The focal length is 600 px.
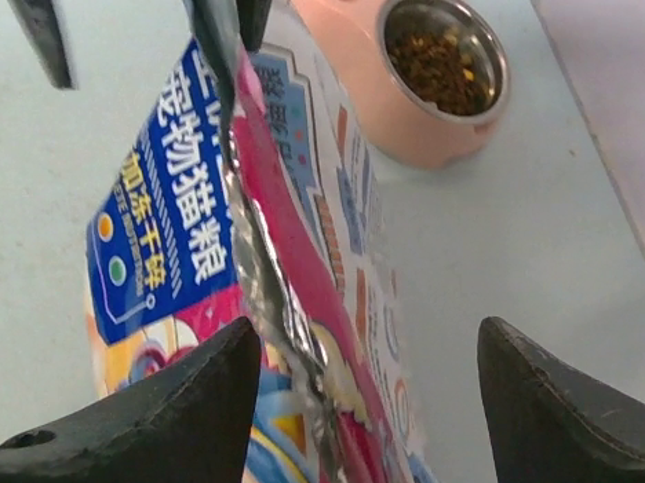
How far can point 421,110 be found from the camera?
0.47 meters

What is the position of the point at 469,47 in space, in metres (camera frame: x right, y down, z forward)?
(0.135, -0.178, 0.539)

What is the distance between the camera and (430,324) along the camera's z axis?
468mm

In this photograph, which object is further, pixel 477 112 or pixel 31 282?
pixel 477 112

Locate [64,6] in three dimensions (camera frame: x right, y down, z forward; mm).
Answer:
(-183, -168, 441)

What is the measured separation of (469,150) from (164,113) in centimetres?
33.8

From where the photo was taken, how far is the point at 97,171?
0.41 meters

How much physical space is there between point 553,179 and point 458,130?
0.504 ft

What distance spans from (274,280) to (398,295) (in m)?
0.34

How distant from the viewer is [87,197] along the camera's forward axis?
0.40 metres

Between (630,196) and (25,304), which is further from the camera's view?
(630,196)

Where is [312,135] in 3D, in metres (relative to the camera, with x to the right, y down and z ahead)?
(-0.003, -0.036, 0.205)

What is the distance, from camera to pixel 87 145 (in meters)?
0.41

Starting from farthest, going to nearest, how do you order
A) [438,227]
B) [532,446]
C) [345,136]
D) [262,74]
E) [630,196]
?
1. [630,196]
2. [438,227]
3. [345,136]
4. [262,74]
5. [532,446]

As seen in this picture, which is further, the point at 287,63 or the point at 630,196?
the point at 630,196

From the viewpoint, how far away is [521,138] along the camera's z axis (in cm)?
57.9

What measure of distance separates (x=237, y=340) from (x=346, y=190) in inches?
3.92

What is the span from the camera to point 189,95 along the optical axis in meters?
0.23

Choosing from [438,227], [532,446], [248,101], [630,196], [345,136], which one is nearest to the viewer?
[532,446]

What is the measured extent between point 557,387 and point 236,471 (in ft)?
0.22

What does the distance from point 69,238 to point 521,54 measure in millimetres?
482

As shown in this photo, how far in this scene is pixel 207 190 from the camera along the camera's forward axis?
21.4 cm

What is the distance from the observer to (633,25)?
0.58 metres
